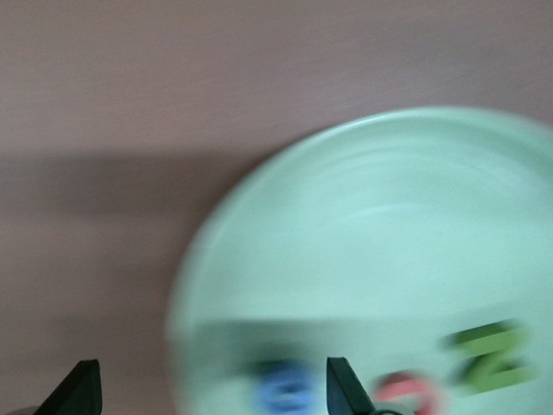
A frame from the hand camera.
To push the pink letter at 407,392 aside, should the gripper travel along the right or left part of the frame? right
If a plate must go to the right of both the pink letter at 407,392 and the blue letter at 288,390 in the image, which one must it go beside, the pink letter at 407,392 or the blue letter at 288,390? the pink letter
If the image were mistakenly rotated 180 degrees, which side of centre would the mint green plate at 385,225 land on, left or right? left
